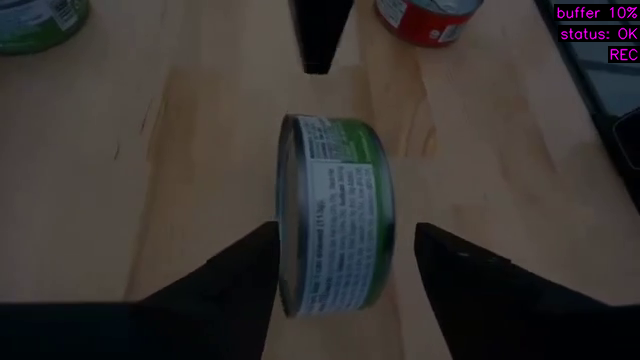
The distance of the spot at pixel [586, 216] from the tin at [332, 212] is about 21.8 centimeters.
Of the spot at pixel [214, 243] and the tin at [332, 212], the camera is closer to the tin at [332, 212].
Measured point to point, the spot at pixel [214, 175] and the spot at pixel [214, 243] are 4.1 centimeters apart.
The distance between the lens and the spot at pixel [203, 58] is 22.5 centimeters.
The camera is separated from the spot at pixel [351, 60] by 24.9 centimeters.
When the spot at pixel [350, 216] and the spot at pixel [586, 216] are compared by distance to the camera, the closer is the spot at pixel [350, 216].
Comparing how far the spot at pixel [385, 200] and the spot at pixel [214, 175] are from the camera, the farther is the spot at pixel [214, 175].
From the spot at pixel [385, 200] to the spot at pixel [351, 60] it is 17.2 centimeters.
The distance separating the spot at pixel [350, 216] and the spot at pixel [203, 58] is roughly 18.0 centimeters.
